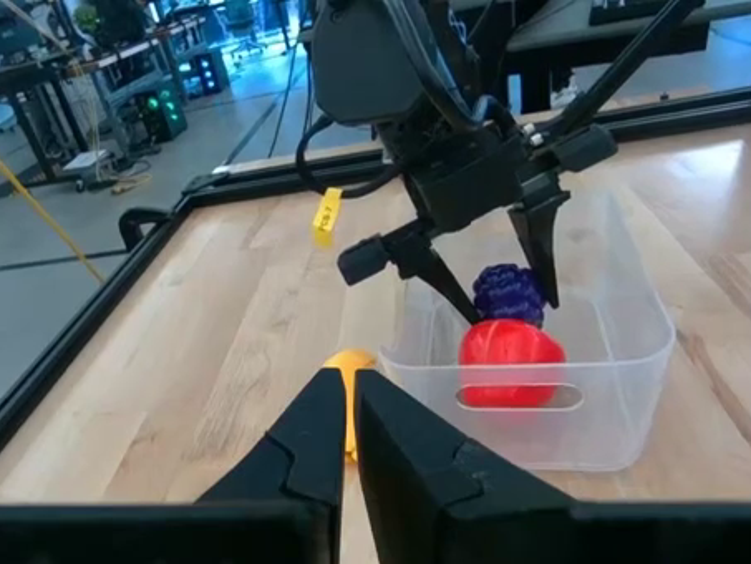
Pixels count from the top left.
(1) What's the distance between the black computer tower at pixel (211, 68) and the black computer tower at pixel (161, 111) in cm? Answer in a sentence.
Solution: The black computer tower at pixel (161, 111) lies at a distance from the black computer tower at pixel (211, 68) of about 84.0cm.
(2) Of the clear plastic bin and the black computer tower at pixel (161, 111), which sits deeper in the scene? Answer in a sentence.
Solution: Comparing the black computer tower at pixel (161, 111) and the clear plastic bin, the more distant object is the black computer tower.
